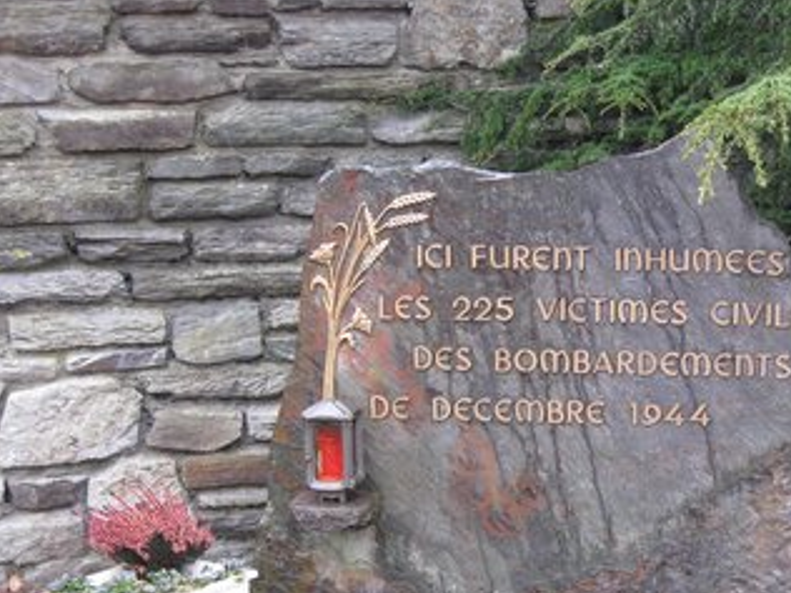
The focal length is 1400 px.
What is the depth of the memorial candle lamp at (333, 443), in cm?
377.3
